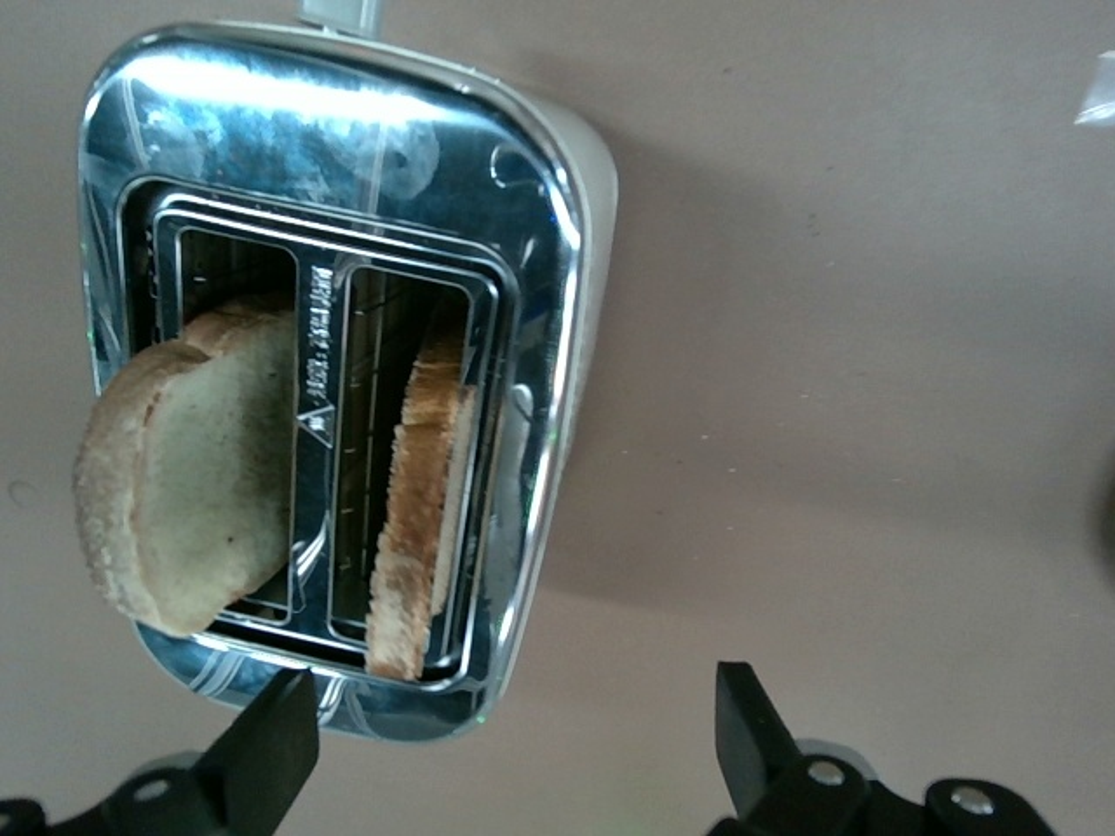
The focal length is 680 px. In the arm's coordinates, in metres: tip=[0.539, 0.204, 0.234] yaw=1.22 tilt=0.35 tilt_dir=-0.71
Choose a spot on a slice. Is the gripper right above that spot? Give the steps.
Slice: at (183, 460)
Going straight down, the gripper lands at: (597, 363)
Error right in the image: about -0.105 m
Error up in the image: about 0.037 m, after correcting for the viewing angle (in raw pixels, the point is below the landing spot)
Image right, in the arm's axes = (cos(yaw), sin(yaw)) = (cos(1.22), sin(1.22)) = (0.344, 0.939)
Image up, in the arm's axes = (-sin(yaw), cos(yaw)) = (-0.939, 0.344)
Move = error right * image right + error up * image up = -0.105 * (0.344, 0.939) + 0.037 * (-0.939, 0.344) = (-0.071, -0.086) m
Target = tip + move = (0.539, 0.204) + (-0.071, -0.086) = (0.468, 0.118) m
Distance to move = sqrt((-0.071)^2 + (-0.086)^2) = 0.112 m
Lined up (within 0.02 m)? 0.112 >= 0.02, so no
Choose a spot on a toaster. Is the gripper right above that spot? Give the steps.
Toaster: at (358, 175)
Going straight down, the gripper lands at: (597, 363)
Error right in the image: about -0.049 m
Error up in the image: about 0.113 m
Image right, in the arm's axes = (cos(yaw), sin(yaw)) = (cos(1.22), sin(1.22)) = (0.344, 0.939)
Image up, in the arm's axes = (-sin(yaw), cos(yaw)) = (-0.939, 0.344)
Move = error right * image right + error up * image up = -0.049 * (0.344, 0.939) + 0.113 * (-0.939, 0.344) = (-0.123, -0.007) m
Target = tip + move = (0.539, 0.204) + (-0.123, -0.007) = (0.416, 0.197) m
Distance to move = sqrt((-0.123)^2 + (-0.007)^2) = 0.123 m
Lined up (within 0.02 m)? 0.123 >= 0.02, so no
